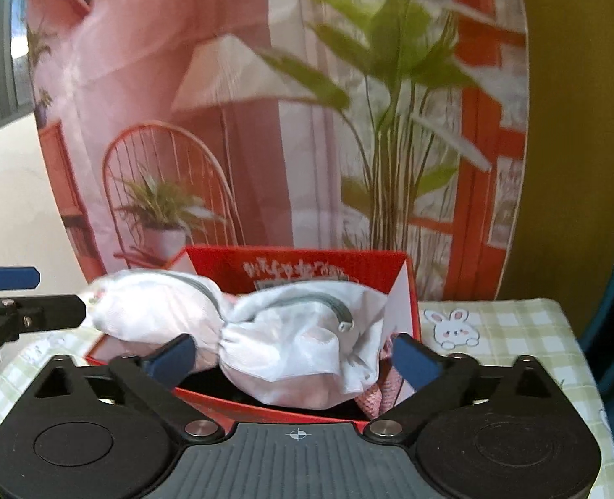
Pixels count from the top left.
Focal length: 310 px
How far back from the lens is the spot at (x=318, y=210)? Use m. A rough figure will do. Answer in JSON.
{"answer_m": 0.55}

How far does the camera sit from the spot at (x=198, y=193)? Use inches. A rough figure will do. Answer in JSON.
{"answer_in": 24}

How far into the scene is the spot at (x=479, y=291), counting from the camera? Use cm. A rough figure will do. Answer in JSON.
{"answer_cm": 50}

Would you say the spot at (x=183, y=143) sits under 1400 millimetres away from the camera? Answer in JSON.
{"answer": true}

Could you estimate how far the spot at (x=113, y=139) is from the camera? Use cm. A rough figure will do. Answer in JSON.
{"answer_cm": 61}

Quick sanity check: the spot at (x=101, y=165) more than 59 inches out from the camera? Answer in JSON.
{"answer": false}

